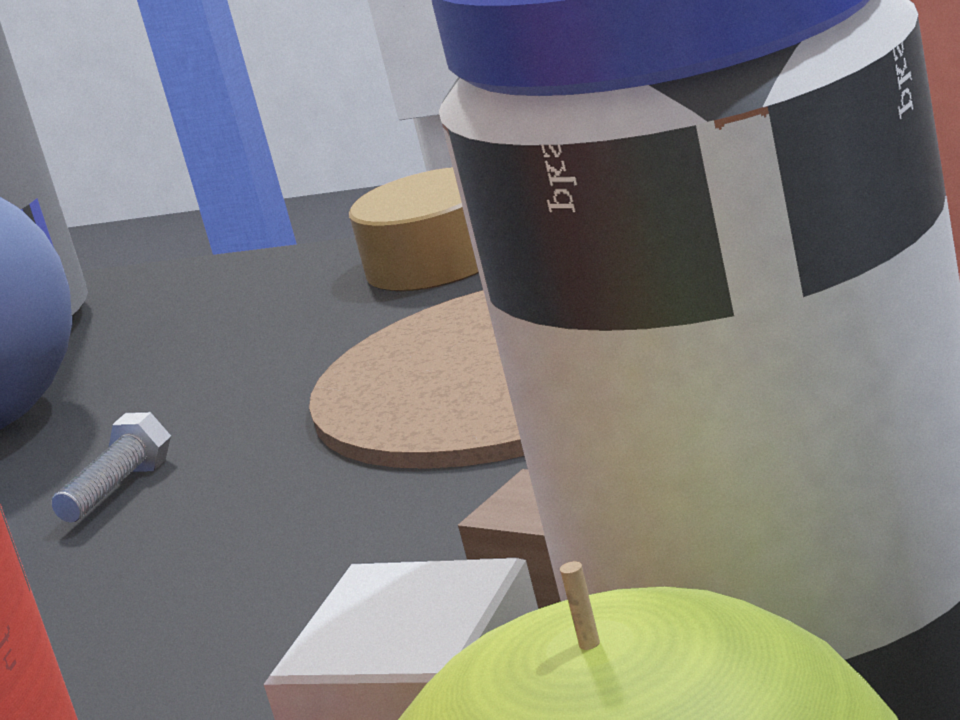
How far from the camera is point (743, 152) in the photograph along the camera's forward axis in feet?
0.862

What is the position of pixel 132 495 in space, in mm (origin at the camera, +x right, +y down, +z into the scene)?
(-80, 31, 474)

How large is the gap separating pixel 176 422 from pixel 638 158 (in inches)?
10.47

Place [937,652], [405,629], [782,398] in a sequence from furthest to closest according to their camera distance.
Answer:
[405,629], [937,652], [782,398]

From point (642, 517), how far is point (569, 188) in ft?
0.161

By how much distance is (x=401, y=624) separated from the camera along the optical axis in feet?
1.050

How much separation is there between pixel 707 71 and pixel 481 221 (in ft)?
0.134

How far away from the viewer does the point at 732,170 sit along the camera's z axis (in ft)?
0.864

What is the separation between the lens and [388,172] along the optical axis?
10.922 ft

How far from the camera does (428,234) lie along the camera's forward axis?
1.799 ft

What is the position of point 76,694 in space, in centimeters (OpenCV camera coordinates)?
(-7.7, 6.3, 39.3)

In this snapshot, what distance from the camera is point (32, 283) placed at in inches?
19.93

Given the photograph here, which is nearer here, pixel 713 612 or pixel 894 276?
pixel 713 612

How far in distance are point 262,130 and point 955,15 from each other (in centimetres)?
232.1

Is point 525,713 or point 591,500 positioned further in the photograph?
point 591,500

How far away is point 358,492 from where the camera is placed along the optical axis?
1.466ft

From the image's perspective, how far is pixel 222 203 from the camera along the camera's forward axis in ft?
8.693
